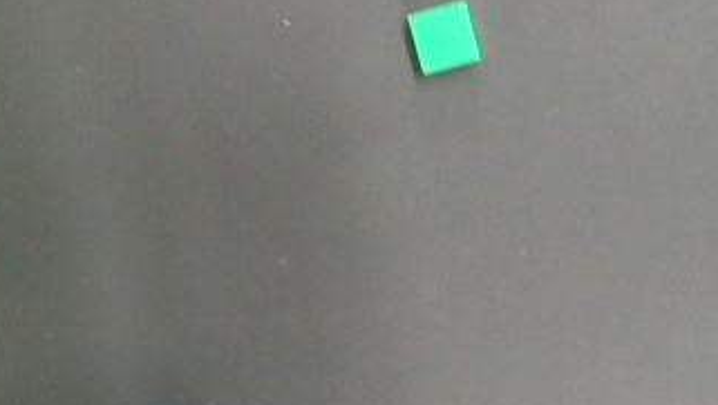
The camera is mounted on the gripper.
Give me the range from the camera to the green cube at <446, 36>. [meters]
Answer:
0.516
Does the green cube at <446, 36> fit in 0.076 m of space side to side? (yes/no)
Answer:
yes
